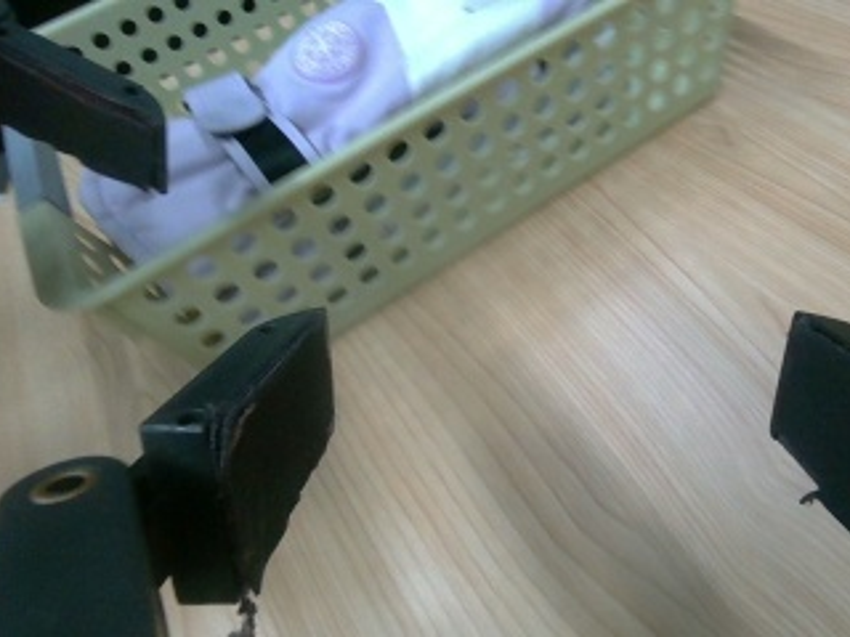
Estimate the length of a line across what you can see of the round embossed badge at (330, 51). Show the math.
Physical size ≈ 2.9 cm
Endpoints: (293, 51), (362, 51)
Size in pixels = 362 - 293 = 69 px
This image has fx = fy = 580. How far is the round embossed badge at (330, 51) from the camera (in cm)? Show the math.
Distance = focal length * physical size / size in pixels = 580 * 2.9 / 69 = 24.4 cm
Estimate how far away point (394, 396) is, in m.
0.22
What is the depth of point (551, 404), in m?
0.21
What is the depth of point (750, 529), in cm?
17.6
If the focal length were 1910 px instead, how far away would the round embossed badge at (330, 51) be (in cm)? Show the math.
Distance = focal length * physical size / size in pixels = 1910 * 2.9 / 69 = 80.3 cm
